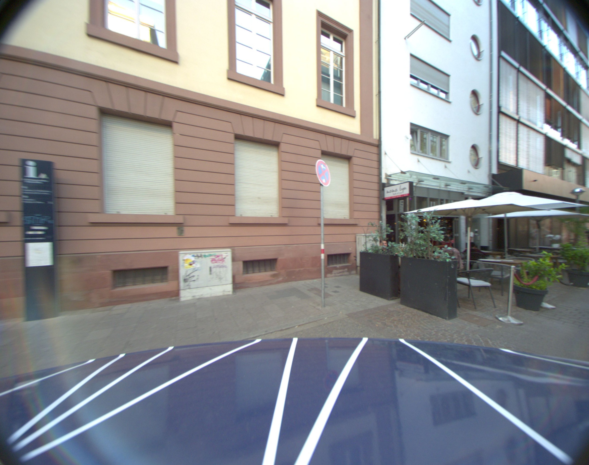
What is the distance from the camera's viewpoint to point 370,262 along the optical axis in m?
4.81

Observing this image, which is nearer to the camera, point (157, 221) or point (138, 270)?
point (138, 270)

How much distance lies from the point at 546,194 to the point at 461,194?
19.9ft

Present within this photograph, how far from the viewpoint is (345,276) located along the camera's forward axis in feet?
22.7

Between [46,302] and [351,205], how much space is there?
7602 mm

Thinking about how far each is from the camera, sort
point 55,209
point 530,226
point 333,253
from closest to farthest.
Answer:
1. point 55,209
2. point 333,253
3. point 530,226

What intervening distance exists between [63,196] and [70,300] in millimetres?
2006

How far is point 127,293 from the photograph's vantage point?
449 cm

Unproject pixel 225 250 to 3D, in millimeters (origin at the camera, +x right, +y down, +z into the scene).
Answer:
(-1798, 411, 5295)

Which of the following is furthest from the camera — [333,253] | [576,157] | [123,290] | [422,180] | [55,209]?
[576,157]

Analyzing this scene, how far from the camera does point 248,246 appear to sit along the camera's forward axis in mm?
5538

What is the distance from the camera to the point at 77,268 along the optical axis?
4.01 metres

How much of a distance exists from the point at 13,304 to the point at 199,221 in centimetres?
335

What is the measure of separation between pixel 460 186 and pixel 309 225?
867 cm

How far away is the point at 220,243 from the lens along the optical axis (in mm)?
5230

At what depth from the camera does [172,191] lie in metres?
4.74

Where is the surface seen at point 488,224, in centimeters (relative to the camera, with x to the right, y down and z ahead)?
(1069, -55, 1145)

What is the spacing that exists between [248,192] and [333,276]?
3677 millimetres

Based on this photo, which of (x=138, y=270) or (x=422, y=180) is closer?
(x=138, y=270)

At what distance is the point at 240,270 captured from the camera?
214 inches

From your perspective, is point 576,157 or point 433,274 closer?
point 433,274

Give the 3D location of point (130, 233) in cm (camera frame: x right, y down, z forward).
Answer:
(-350, -4, 440)

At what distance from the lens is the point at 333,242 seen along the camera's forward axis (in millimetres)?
6727
